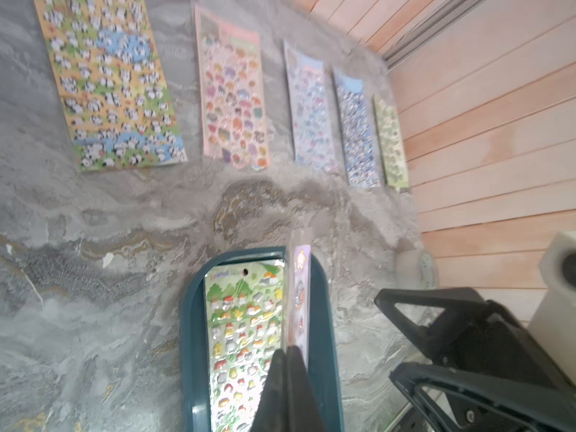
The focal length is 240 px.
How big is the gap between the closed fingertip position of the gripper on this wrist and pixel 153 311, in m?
0.191

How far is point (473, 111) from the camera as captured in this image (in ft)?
1.770

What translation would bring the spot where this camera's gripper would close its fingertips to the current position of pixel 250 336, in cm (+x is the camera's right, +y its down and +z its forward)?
(-4.2, 7.5, 17.6)

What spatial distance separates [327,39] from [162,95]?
361 millimetres

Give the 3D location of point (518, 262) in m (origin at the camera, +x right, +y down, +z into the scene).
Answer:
(0.479, 0.091, 0.503)

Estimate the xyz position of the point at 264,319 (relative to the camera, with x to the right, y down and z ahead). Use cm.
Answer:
(-2.8, 11.4, 28.2)

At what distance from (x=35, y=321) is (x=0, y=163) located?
4.64 inches

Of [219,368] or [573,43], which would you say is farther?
[573,43]

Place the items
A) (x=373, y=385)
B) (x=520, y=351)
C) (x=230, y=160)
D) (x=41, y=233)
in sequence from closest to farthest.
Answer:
(x=520, y=351)
(x=41, y=233)
(x=230, y=160)
(x=373, y=385)

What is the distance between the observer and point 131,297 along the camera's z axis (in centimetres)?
22.3

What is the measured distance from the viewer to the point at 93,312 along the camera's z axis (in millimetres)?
205

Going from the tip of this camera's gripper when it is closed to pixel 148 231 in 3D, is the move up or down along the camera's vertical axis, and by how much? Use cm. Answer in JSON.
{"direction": "up", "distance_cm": 3.8}

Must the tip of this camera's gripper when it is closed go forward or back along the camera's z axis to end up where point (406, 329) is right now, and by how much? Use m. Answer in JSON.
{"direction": "forward", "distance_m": 0.092}

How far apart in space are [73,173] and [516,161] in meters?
0.713

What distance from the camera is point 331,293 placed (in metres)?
0.375

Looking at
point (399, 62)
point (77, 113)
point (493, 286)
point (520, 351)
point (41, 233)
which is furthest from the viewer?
point (399, 62)

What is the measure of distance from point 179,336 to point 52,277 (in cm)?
11.5

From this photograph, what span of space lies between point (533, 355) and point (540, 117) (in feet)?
1.725

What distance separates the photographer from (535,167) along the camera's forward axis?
1.559 feet

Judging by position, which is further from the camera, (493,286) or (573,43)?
(493,286)

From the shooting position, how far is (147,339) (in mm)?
225

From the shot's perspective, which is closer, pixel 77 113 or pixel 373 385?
pixel 77 113

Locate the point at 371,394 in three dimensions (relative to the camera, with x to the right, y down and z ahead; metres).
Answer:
(0.136, 0.273, 0.390)

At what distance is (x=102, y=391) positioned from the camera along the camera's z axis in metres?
0.199

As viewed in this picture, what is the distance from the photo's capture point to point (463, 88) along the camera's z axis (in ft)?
1.803

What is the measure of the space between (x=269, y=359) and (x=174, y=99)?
301mm

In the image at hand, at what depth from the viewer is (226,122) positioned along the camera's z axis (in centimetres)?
31.1
